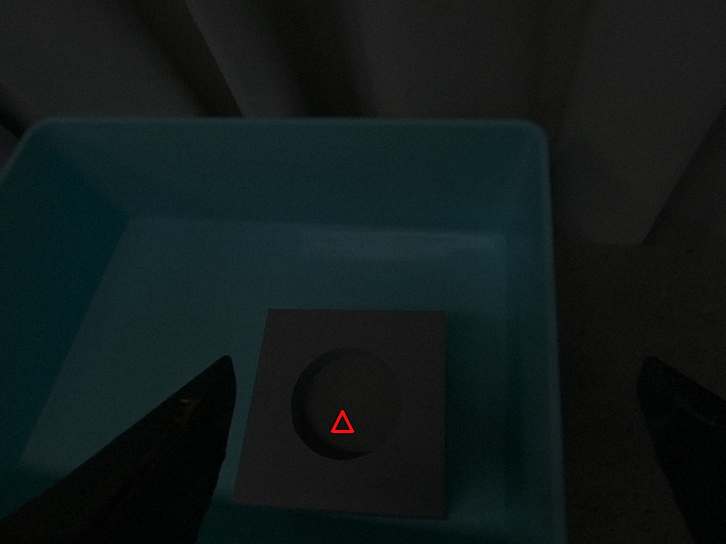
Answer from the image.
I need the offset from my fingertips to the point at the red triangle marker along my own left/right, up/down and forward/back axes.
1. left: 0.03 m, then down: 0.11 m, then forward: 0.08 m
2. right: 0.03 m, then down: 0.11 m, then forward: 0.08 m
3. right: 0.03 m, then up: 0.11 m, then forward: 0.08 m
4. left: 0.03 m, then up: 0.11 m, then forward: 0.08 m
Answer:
1
